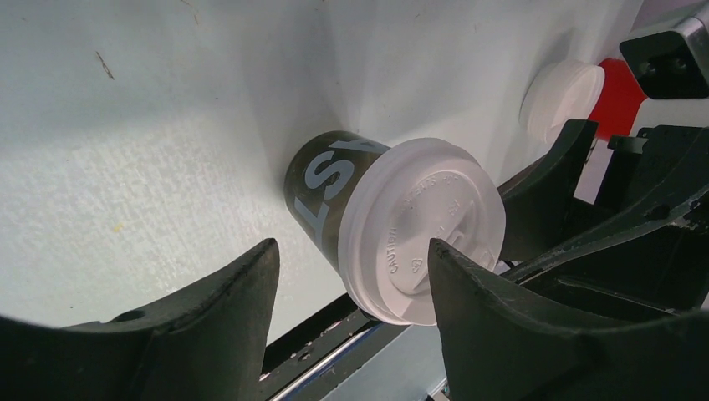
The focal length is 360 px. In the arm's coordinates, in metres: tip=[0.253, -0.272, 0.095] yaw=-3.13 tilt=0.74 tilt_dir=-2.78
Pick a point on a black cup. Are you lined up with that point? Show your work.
Black cup: at (331, 163)
Going straight down, the gripper lands at: (352, 244)
Offset right in the image ≈ 0.029 m (measured in the arm's xy plane; from this camera angle, the point appears left of the landing spot)
Offset up in the image ≈ 0.004 m
Image right, in the arm's axes = (cos(yaw), sin(yaw)) = (cos(-3.13), sin(-3.13)) = (-1.000, -0.012)
Image up, in the arm's axes = (-sin(yaw), cos(yaw)) = (0.012, -1.000)
Move = offset right × image right + offset up × image up = 0.029 × (-1.000, -0.012) + 0.004 × (0.012, -1.000) = (-0.029, -0.004) m
New position = tip + move = (0.253, -0.272) + (-0.029, -0.004) = (0.224, -0.276) m
Length of the move = √((-0.029)² + (-0.004)²) = 0.029 m
Lined up (within 0.02 m)? 0.029 ≥ 0.02, so no
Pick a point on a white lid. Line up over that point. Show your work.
White lid: at (424, 195)
Going straight down, the gripper lands at: (352, 244)
Offset right in the image ≈ 0.031 m
Offset up in the image ≈ 0.016 m
Image right, in the arm's axes = (cos(yaw), sin(yaw)) = (cos(-3.13), sin(-3.13)) = (-1.000, -0.012)
Image up, in the arm's axes = (-sin(yaw), cos(yaw)) = (0.012, -1.000)
Move = offset right × image right + offset up × image up = 0.031 × (-1.000, -0.012) + 0.016 × (0.012, -1.000) = (-0.031, -0.016) m
New position = tip + move = (0.253, -0.272) + (-0.031, -0.016) = (0.222, -0.288) m
Length of the move = √((-0.031)² + (-0.016)²) = 0.035 m
Already lined up (within 0.02 m)? 0.035 ≥ 0.02, so no
